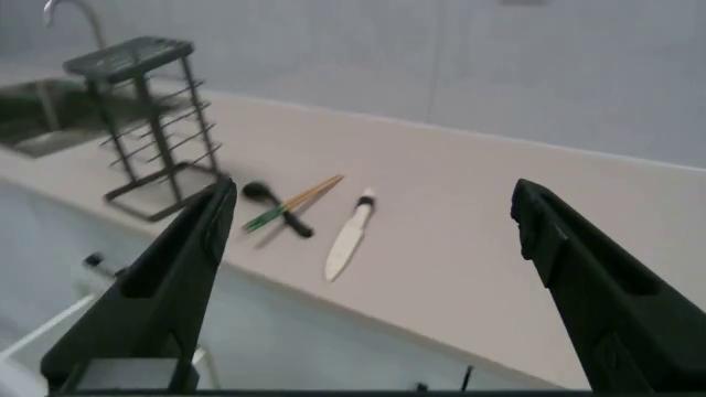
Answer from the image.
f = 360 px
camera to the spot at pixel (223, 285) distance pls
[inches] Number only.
19.1

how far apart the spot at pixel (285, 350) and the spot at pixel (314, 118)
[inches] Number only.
23.9

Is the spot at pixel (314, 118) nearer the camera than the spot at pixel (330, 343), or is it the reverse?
spot at pixel (330, 343)

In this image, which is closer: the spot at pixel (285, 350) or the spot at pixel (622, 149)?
spot at pixel (285, 350)

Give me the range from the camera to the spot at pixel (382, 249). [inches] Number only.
18.3

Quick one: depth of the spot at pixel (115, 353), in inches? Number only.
2.4

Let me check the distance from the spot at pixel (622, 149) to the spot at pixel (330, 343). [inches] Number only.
29.2

